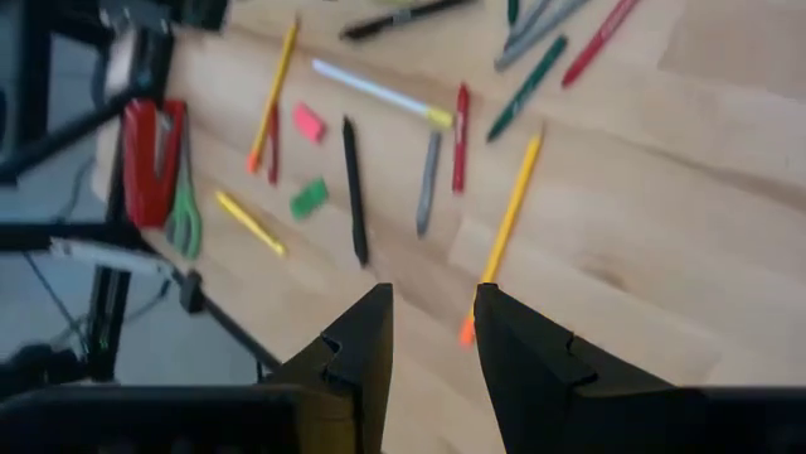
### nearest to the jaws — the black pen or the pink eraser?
black pen

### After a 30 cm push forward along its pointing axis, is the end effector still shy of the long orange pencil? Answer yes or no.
No

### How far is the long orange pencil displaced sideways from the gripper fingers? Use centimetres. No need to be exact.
right: 7

